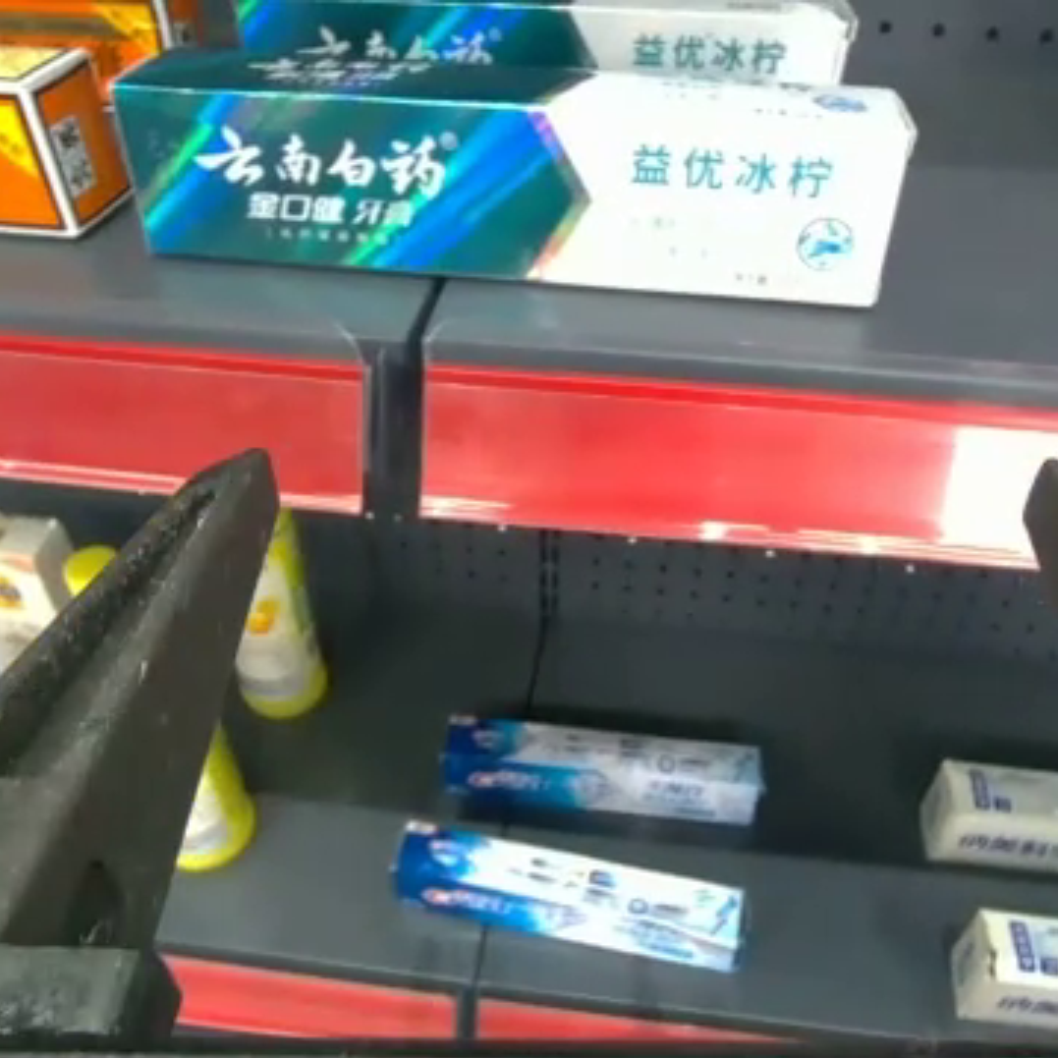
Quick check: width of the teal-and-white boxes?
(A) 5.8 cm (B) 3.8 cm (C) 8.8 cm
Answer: A
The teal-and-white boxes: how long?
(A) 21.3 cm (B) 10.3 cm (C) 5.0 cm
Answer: A
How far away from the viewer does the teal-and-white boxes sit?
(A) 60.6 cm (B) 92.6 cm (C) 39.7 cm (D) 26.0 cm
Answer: D
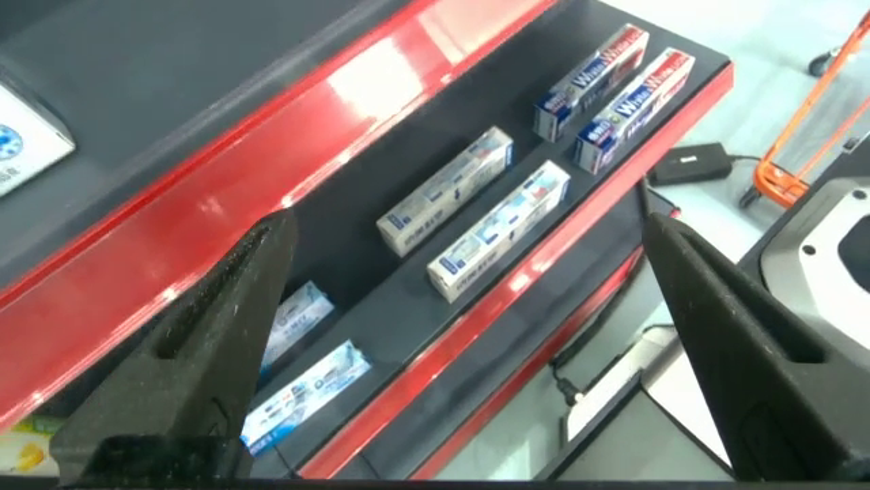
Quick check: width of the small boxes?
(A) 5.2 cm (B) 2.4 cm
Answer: A
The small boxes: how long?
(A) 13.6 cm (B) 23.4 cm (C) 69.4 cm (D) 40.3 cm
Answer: B
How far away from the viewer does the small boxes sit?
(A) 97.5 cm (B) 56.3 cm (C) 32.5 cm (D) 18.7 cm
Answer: B
